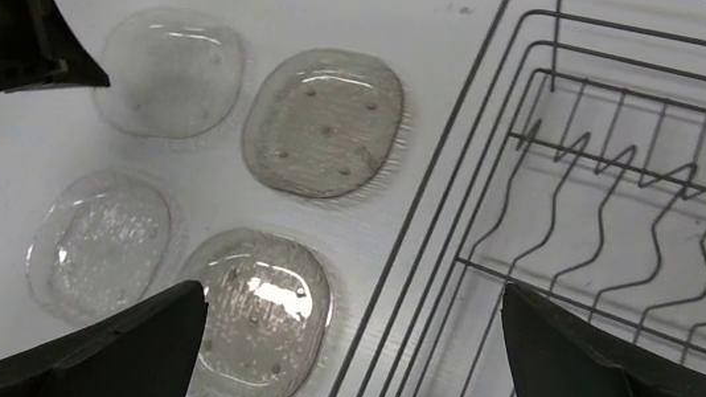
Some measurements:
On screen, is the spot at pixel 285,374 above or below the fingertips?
below

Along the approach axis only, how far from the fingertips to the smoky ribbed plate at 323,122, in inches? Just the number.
11.7

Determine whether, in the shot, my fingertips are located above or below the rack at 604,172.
below

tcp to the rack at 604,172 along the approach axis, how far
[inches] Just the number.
8.2

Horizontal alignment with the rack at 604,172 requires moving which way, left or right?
right

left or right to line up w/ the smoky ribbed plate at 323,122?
left

